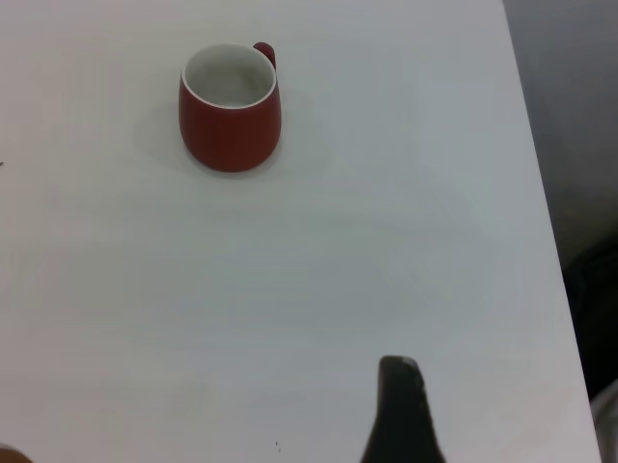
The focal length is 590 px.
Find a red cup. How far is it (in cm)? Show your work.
Location: (230, 112)
Edge pixels: (226, 44), (232, 172)
Size in pixels = √((232 − 226)² + (172 − 44)²) = 128 px
Physical size ≈ 11.6 cm
Distance from the camera = focal length × physical size / size in pixels = 590 × 11.6 / 128 = 53.5 cm
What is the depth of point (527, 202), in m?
0.562
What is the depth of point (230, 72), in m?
0.559
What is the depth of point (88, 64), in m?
0.607
